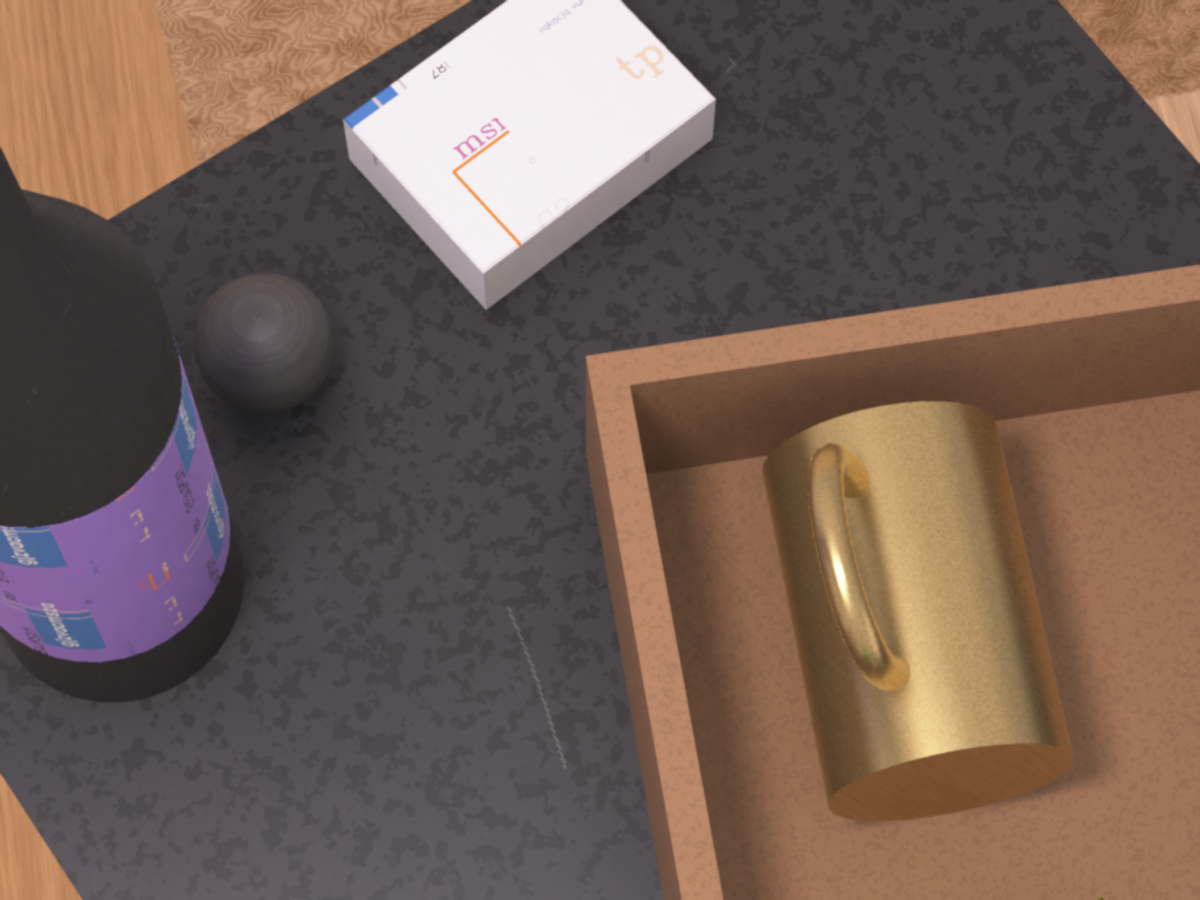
Prompt: Estimate the real-world distance between pixel x=1052, y=158 and the mug at pixel x=914, y=612. Roughly is fine. Answer in a sentence.
Response: distance from pixel x=1052, y=158 to the mug at pixel x=914, y=612 is roughly 20 cm

Prompt: I'd like the distance from the camera to the box at pixel x=528, y=135. Roughly is fine. Answer in a sentence.
Response: The distance from the camera to the box at pixel x=528, y=135 is 93 cm.

Prompt: Which of pixel x=163, y=106 or pixel x=905, y=566 is the shorter distance from the camera? Answer in a sentence.
Response: Comparing how far pixel x=163, y=106 and pixel x=905, y=566 are from the camera, the nearer is pixel x=905, y=566.

